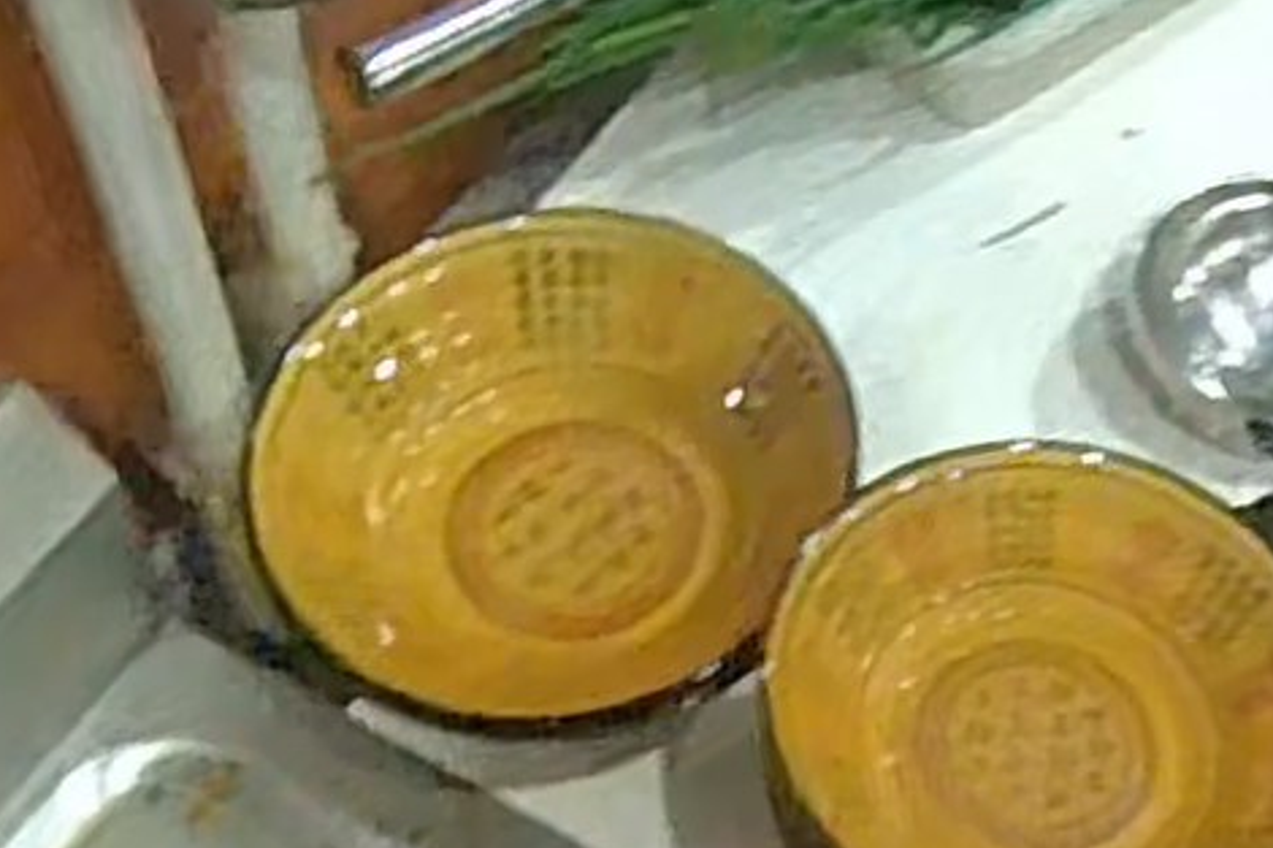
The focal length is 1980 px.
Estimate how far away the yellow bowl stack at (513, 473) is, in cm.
69.1
